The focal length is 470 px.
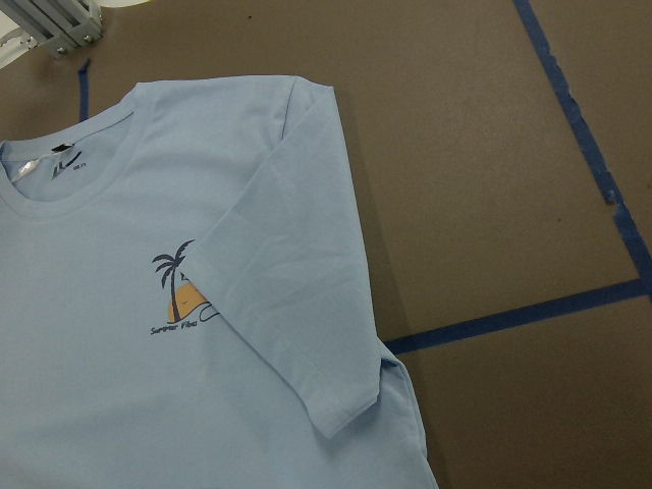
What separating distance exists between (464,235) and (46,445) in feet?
1.116

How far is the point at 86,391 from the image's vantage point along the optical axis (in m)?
0.355

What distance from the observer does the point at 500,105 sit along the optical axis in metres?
0.333

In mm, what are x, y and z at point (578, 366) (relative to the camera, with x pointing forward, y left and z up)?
(267, -142, -70)

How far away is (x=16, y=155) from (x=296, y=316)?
1.155 feet

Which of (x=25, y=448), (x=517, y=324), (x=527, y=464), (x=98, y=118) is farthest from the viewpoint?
(x=98, y=118)

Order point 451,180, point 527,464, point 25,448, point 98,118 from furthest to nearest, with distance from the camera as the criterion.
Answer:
point 98,118 → point 25,448 → point 451,180 → point 527,464

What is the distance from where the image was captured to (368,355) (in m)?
0.289

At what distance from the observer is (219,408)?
0.320 m

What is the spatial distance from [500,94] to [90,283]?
1.156ft

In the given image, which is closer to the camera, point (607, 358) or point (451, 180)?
point (607, 358)

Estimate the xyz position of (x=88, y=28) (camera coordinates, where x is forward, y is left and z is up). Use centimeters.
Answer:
(46.9, 23.9, 21.5)

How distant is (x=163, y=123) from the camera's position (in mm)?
422

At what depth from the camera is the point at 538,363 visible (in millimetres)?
273

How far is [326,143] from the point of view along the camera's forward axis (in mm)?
361

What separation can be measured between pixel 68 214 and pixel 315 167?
0.233m

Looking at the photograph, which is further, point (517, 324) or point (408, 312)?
point (408, 312)

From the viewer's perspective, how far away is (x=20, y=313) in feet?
1.313

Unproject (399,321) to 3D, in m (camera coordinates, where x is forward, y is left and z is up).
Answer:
(0.305, -0.047, -0.051)

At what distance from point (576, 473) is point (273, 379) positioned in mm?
183

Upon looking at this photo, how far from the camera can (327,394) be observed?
29.1 centimetres

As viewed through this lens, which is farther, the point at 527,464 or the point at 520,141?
the point at 520,141

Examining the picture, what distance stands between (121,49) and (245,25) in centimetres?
13.6
